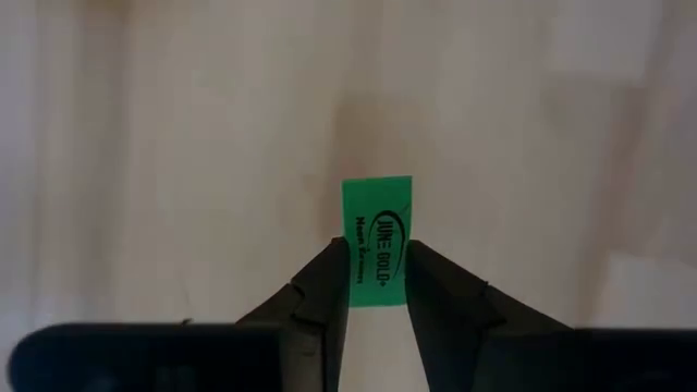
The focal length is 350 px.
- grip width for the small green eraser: 2 centimetres.
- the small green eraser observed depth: 10 centimetres.
